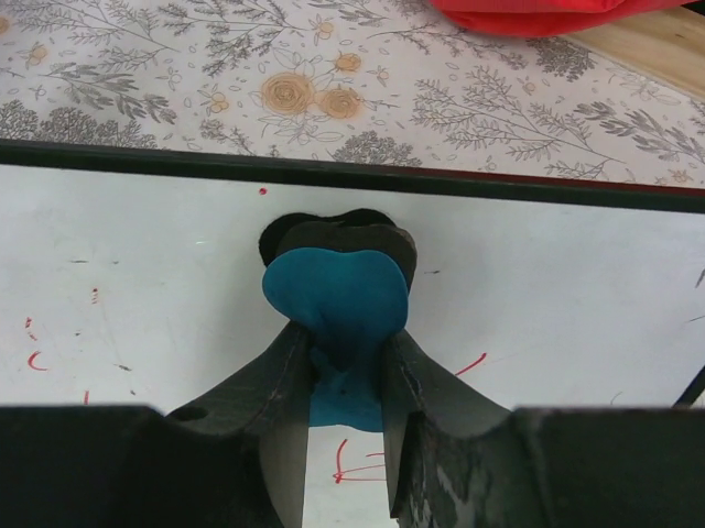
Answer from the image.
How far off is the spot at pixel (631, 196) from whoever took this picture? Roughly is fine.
roughly 5 in
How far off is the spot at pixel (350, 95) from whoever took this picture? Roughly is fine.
roughly 14 in
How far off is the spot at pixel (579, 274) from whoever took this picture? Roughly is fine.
roughly 5 in
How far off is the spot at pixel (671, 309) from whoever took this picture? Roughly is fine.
roughly 5 in
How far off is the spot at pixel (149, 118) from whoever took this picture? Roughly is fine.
roughly 14 in
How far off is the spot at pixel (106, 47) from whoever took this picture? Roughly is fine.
roughly 14 in
